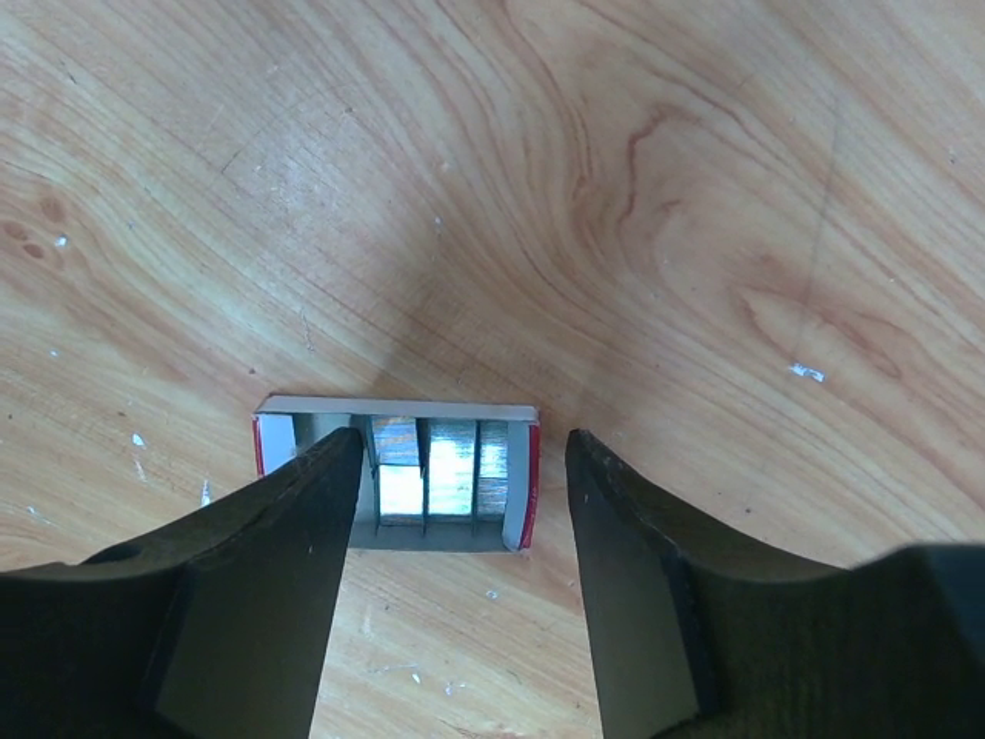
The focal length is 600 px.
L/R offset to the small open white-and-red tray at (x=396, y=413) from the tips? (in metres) Left by 0.016 m
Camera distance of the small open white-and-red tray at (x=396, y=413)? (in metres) 0.147 m
